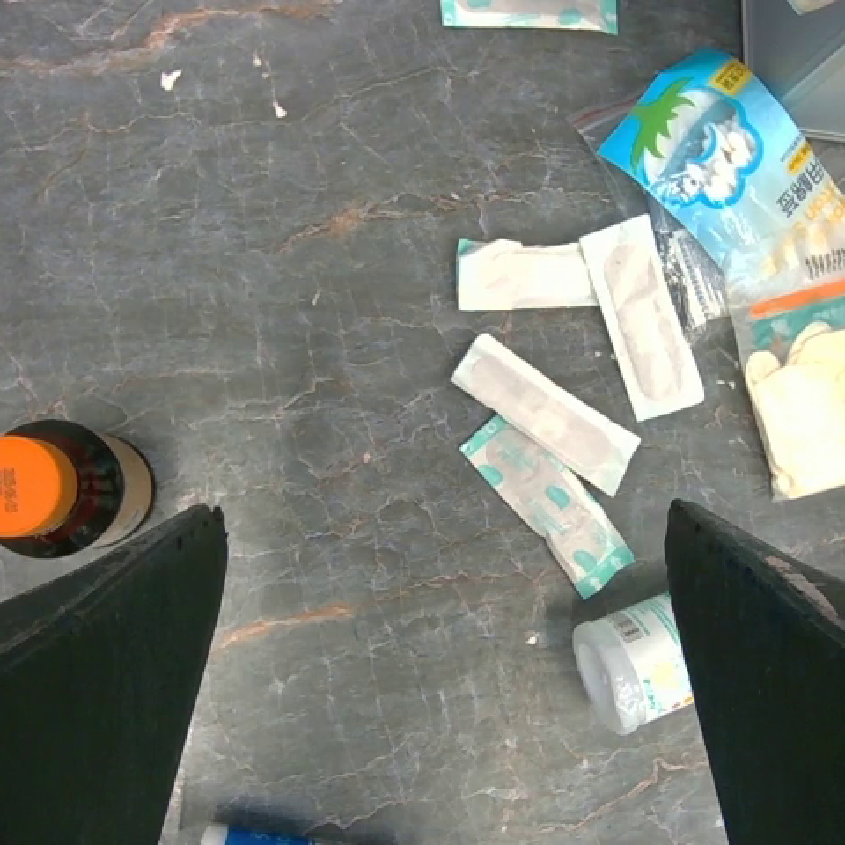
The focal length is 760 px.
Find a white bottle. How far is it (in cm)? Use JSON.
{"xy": [629, 655], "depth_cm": 29.5}
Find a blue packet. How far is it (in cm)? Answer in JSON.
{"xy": [712, 148], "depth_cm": 33.6}
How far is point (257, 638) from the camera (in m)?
0.310
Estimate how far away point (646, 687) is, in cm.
29.1
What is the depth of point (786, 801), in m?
0.095
